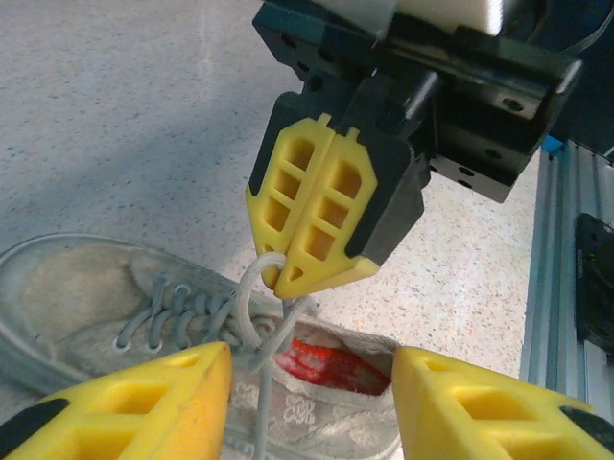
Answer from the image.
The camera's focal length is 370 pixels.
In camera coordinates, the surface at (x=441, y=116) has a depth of 0.12 meters.
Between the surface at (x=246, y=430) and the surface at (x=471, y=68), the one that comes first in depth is the surface at (x=471, y=68).
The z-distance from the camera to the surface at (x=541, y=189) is 0.50 meters.
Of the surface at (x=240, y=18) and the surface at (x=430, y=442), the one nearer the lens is the surface at (x=430, y=442).
